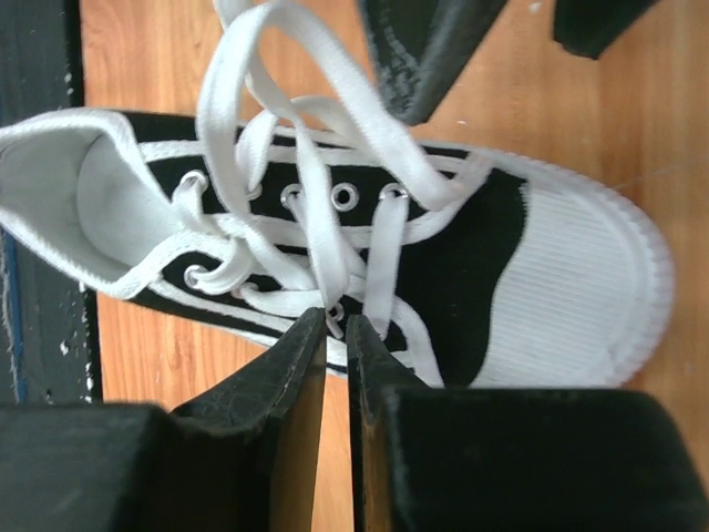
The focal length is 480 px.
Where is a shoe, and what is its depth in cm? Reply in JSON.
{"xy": [233, 226], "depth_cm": 13.7}
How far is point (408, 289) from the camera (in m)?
0.154
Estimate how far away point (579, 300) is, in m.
0.138
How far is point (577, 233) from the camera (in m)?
0.137
